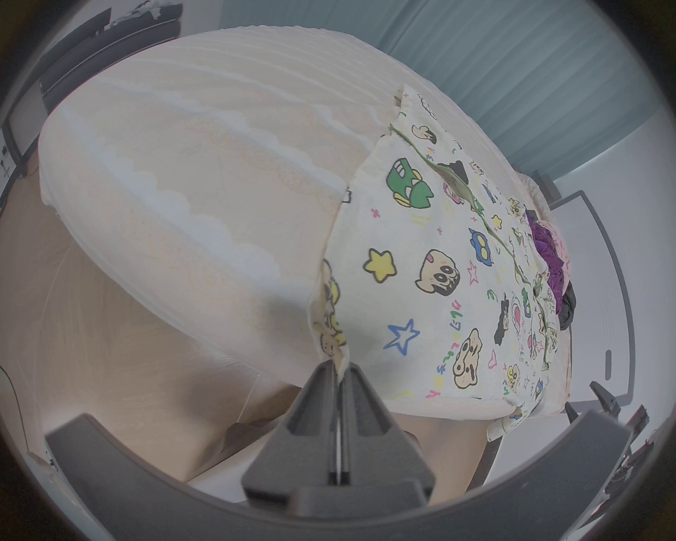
depth to the spot at pixel (x=262, y=209):
9.4 centimetres
depth to the spot at pixel (x=339, y=306):
9.6 centimetres
additional distance the spot at pixel (x=318, y=143) beyond the spot at pixel (x=256, y=228):
3.6 centimetres
straight-line distance the spot at pixel (x=256, y=228) to the spot at pixel (x=339, y=306):
6.0 centimetres
